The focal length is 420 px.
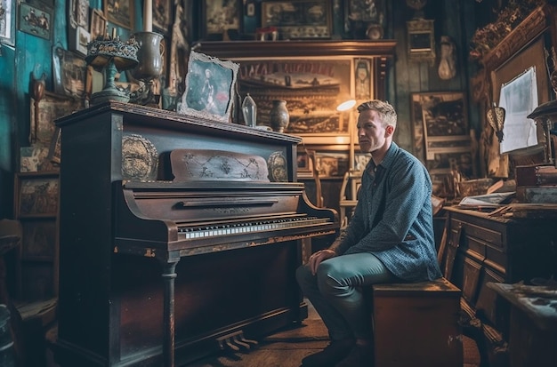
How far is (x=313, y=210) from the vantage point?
334 cm

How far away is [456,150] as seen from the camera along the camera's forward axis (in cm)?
562

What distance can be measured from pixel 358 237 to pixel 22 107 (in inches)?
110

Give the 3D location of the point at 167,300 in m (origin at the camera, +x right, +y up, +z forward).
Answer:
(-0.57, -0.60, 2.12)

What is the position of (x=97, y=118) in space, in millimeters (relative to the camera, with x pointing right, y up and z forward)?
(-1045, 375, 2398)

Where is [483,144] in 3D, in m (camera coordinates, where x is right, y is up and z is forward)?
(2.61, 0.50, 5.29)

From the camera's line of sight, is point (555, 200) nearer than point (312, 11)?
Yes

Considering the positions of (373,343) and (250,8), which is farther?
(250,8)

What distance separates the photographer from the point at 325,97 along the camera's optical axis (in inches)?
224

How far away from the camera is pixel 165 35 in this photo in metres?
5.16

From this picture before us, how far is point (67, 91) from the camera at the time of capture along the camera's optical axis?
142 inches

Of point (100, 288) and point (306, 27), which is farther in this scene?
point (306, 27)

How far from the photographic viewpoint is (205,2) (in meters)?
5.84

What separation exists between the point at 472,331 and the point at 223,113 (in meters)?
2.47

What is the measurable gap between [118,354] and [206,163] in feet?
4.18

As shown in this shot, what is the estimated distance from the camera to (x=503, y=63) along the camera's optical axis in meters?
4.45

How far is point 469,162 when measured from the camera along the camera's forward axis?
5.59m

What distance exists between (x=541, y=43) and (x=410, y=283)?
2.61 metres

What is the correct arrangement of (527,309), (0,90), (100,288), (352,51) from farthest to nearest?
1. (352,51)
2. (0,90)
3. (100,288)
4. (527,309)

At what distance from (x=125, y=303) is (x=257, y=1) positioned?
4.79 meters

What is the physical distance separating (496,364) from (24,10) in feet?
13.8

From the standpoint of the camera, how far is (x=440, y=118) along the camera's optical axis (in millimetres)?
5691

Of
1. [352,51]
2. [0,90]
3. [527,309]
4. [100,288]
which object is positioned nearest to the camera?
[527,309]
